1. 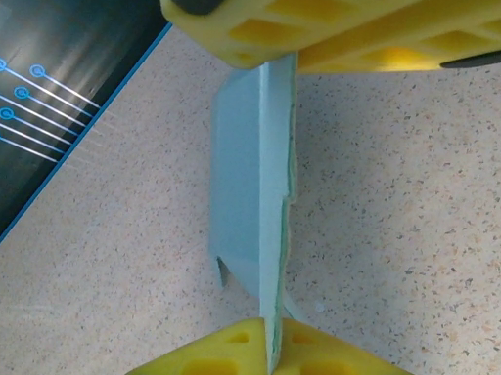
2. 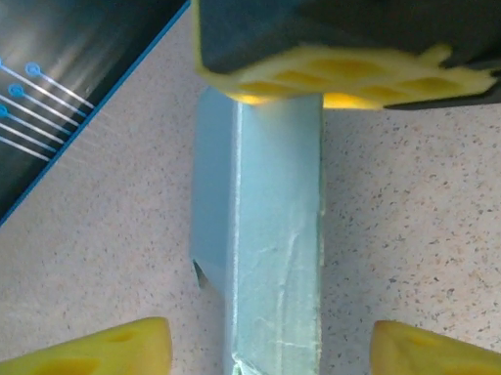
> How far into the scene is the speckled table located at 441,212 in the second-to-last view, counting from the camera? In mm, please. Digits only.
266
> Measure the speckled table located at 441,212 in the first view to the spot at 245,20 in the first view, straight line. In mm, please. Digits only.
259
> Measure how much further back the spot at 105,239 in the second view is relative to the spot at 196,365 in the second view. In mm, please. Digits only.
123
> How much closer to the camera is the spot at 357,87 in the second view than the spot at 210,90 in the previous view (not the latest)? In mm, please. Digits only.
383
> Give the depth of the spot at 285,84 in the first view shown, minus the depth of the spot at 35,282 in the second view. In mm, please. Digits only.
-438
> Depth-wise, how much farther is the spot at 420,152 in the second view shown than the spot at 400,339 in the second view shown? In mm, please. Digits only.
217
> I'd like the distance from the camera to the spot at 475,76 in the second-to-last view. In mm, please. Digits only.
285
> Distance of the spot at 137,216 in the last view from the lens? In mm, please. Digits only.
438
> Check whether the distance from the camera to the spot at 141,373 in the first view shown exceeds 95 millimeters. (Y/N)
N
